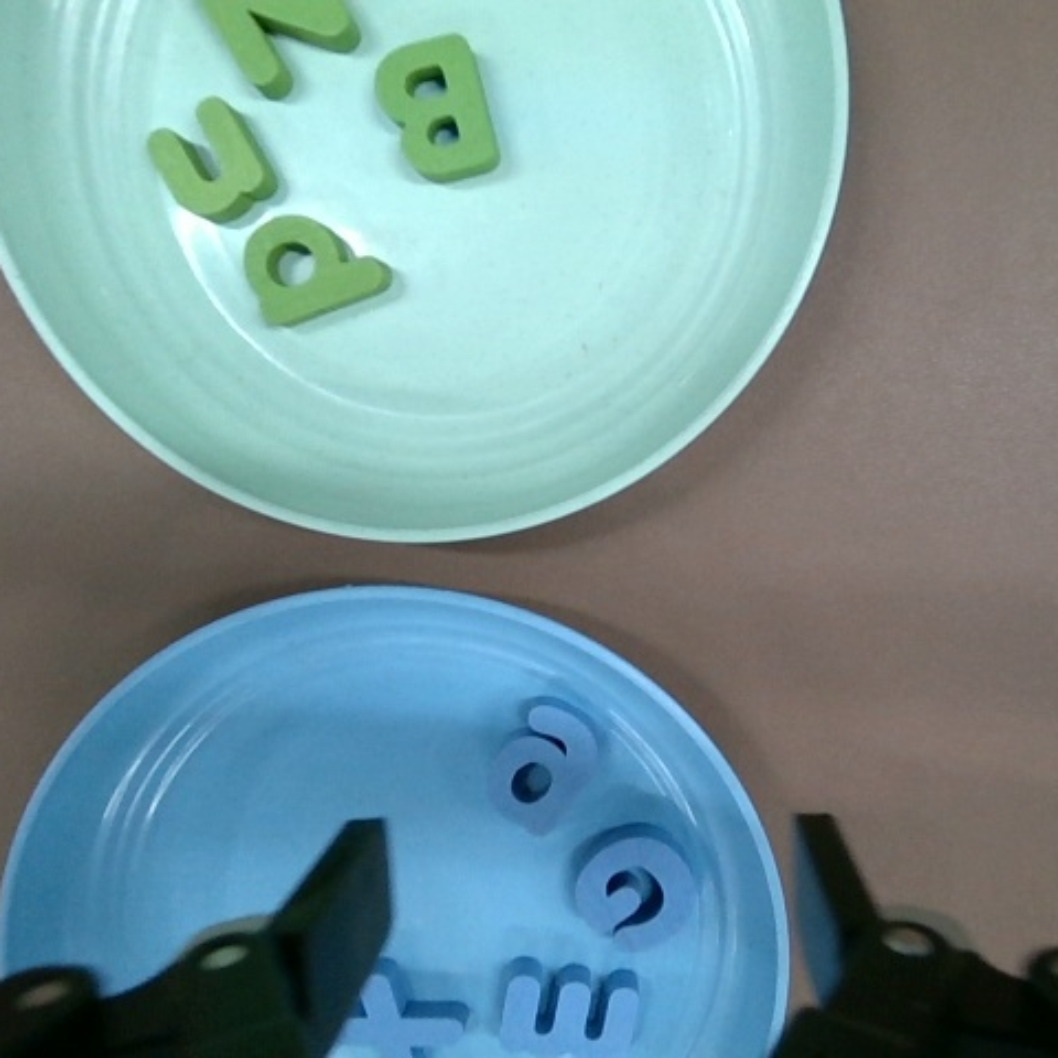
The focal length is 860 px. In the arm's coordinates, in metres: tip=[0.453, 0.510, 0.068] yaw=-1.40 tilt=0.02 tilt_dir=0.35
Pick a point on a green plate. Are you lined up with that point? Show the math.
Green plate: at (587, 296)
Going straight down, the gripper lands at: (606, 733)
Gap right in the picture ~ -0.002 m
Gap up in the picture ~ 0.115 m
Picture right, in the arm's axes = (cos(yaw), sin(yaw)) = (cos(-1.40), sin(-1.40)) = (0.170, -0.985)
Picture up, in the arm's axes = (-sin(yaw), cos(yaw)) = (0.985, 0.170)
Move = gap right * picture right + gap up * picture up = -0.002 * (0.170, -0.985) + 0.115 * (0.985, 0.170) = (0.113, 0.022) m
New position = tip + move = (0.453, 0.510) + (0.113, 0.022) = (0.566, 0.532) m
Length of the move = sqrt(0.113**2 + 0.022**2) = 0.115 m
Lined up (within 0.02 m)? 0.115 >= 0.02, so no
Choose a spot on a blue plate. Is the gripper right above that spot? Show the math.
Blue plate: at (318, 710)
Going straight down, the gripper lands at: (606, 733)
Gap right in the picture ~ -0.077 m
Gap up in the picture ~ 0.007 m
Picture right, in the arm's axes = (cos(yaw), sin(yaw)) = (cos(-1.40), sin(-1.40)) = (0.170, -0.985)
Picture up, in the arm's axes = (-sin(yaw), cos(yaw)) = (0.985, 0.170)
Move = gap right * picture right + gap up * picture up = -0.077 * (0.170, -0.985) + 0.007 * (0.985, 0.170) = (-0.006, 0.077) m
New position = tip + move = (0.453, 0.510) + (-0.006, 0.077) = (0.447, 0.587) m
Length of the move = sqrt((-0.006)**2 + 0.077**2) = 0.077 m
Lined up (within 0.02 m)? 0.077 >= 0.02, so no
